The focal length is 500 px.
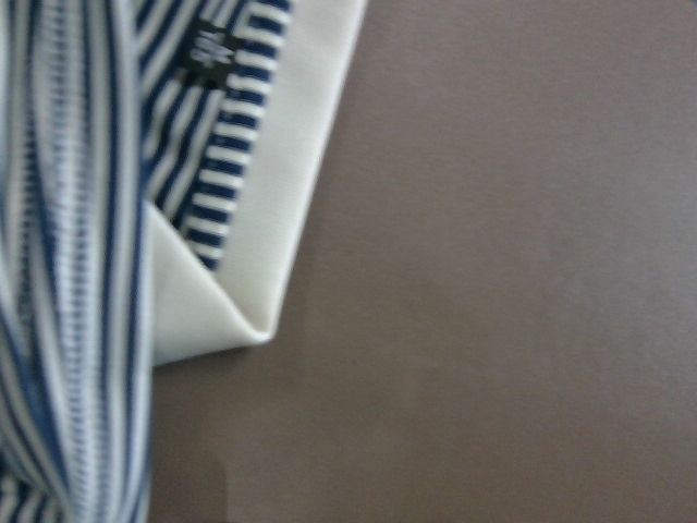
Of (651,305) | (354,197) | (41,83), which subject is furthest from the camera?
(651,305)

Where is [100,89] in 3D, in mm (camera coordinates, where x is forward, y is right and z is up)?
(131, -65, 44)

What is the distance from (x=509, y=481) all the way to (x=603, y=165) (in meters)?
0.118

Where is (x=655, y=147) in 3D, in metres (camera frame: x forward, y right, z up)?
(0.188, 0.114, 0.042)

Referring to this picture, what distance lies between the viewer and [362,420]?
0.534 ft

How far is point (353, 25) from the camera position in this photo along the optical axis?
5.96 inches

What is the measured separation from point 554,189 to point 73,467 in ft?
0.561

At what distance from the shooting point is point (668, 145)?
19.0 centimetres

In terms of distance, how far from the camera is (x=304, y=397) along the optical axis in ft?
0.516

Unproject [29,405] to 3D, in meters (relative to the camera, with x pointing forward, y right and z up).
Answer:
(0.127, -0.081, -0.037)

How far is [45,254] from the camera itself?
12.7cm

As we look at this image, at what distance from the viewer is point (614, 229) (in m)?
0.185

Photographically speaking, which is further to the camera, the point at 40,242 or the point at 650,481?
the point at 650,481

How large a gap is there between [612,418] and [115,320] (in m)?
0.176

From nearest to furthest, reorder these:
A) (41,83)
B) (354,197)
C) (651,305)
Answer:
(41,83), (354,197), (651,305)

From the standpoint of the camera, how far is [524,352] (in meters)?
0.177

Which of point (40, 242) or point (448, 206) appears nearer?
point (40, 242)

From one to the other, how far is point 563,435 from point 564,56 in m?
0.135

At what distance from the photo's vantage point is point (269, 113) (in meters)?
0.147

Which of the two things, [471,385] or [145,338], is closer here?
[145,338]

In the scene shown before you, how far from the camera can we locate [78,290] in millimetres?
129

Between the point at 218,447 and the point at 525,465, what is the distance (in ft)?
0.353

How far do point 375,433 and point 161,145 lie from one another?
0.360 feet
